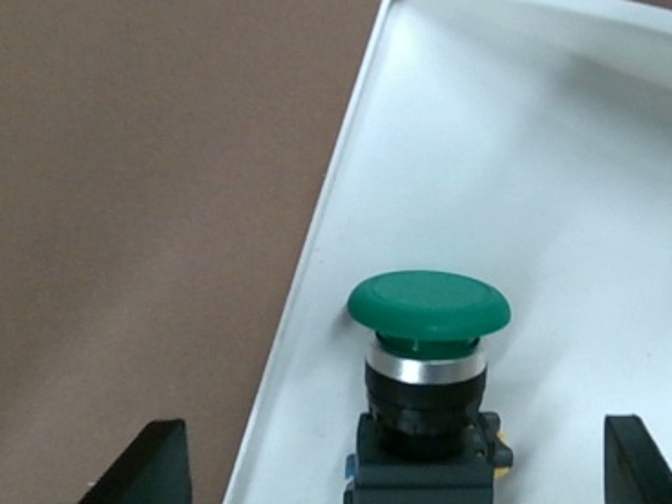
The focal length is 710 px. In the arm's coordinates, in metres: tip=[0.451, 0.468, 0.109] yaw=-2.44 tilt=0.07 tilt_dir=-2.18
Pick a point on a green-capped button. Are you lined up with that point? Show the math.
Green-capped button: pixel (428, 315)
Spot straight below the gripper: (395, 391)
Offset right in the picture ~ 0.009 m
Offset up in the picture ~ 0.020 m
Picture right, in the arm's axes = (cos(yaw), sin(yaw)) = (cos(-2.44), sin(-2.44)) = (-0.764, -0.645)
Picture up, in the arm's axes = (-sin(yaw), cos(yaw)) = (0.645, -0.764)
Move = offset right * picture right + offset up * picture up = 0.009 * (-0.764, -0.645) + 0.020 * (0.645, -0.764) = (0.006, -0.021) m
Goal = tip + move = (0.451, 0.468) + (0.006, -0.021) = (0.457, 0.447) m
Length of the move = sqrt(0.006**2 + (-0.021)**2) = 0.022 m
Lined up (within 0.02 m)? 0.022 >= 0.02, so no
